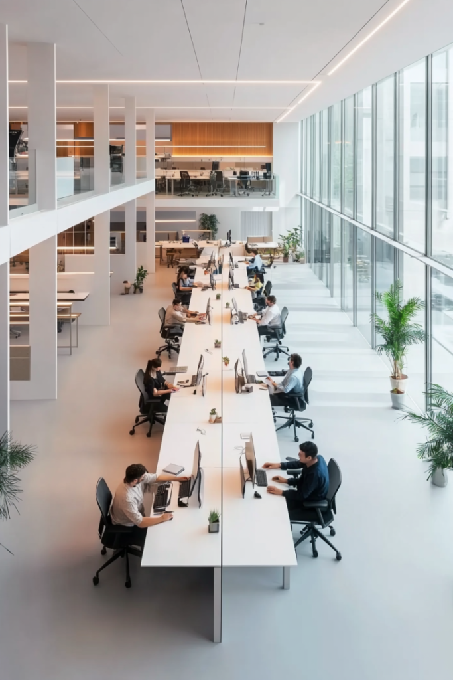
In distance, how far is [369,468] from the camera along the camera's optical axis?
24.6ft

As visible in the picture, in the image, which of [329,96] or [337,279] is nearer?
[329,96]

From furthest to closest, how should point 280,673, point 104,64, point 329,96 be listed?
point 329,96 → point 104,64 → point 280,673

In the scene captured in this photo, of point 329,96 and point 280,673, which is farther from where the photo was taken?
point 329,96

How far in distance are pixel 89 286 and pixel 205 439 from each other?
8319 mm

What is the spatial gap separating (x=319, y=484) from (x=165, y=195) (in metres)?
17.7

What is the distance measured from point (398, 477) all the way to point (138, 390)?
431 cm

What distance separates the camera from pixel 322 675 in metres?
4.38

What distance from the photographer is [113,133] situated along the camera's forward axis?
2562 centimetres

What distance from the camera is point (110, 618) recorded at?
4.96 m

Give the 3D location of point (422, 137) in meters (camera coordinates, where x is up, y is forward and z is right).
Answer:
(2.65, 8.81, 2.57)

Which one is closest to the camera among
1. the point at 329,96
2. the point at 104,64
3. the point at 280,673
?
the point at 280,673

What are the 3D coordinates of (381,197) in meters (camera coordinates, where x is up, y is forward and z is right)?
(2.49, 11.74, 2.70)

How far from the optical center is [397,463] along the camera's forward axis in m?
7.62

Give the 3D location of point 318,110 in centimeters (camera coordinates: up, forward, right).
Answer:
(623, 1827, 249)

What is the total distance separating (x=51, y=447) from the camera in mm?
8086

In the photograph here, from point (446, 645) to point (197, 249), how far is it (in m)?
19.7

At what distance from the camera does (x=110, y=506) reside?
5.57 meters

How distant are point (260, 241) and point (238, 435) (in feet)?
68.2

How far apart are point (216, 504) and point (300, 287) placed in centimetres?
1396

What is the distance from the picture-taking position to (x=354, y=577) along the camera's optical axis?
5469mm

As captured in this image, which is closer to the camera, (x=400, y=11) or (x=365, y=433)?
(x=400, y=11)

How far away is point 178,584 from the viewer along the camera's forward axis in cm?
538
